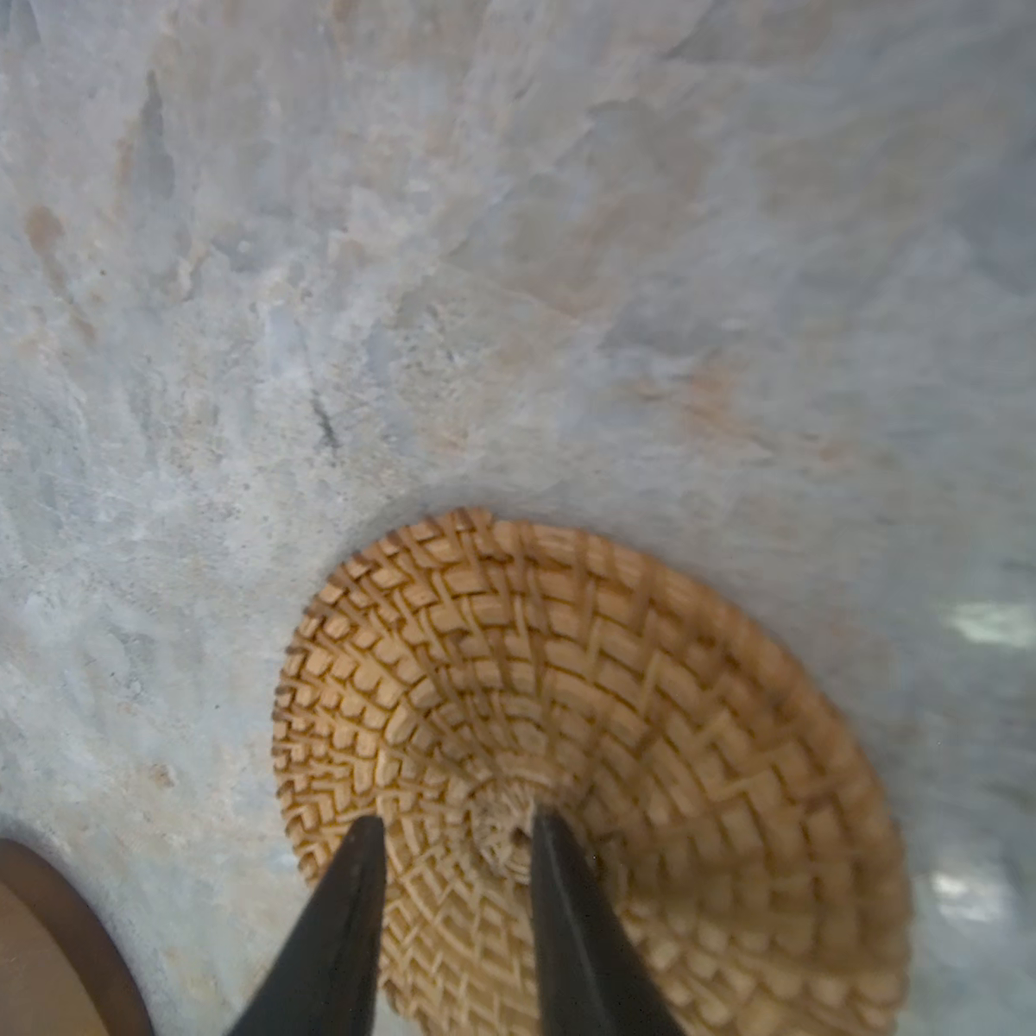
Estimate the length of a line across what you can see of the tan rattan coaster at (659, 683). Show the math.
Physical span: about 10.4 cm
Opposite edges: (274, 772), (874, 772)
Span in pixels = 874 - 274 = 600 px
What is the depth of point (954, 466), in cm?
6.5
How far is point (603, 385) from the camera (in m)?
0.080
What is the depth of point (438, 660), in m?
0.097
